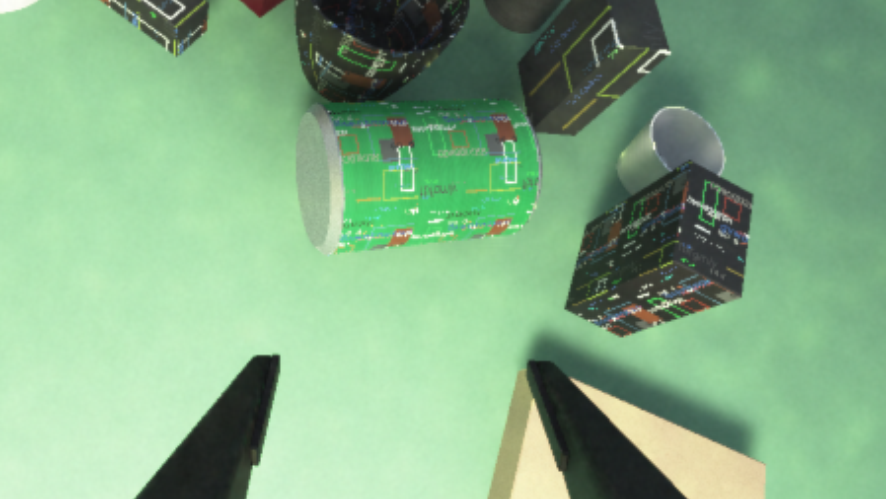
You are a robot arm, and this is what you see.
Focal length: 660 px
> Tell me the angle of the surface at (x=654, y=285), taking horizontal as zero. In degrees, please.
90
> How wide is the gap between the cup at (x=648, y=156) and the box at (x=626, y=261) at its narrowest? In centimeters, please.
3
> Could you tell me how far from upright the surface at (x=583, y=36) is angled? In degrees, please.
0
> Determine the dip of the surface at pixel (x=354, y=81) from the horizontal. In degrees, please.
78
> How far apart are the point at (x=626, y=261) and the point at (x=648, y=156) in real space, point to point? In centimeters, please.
9
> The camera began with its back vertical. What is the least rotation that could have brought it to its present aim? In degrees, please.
61
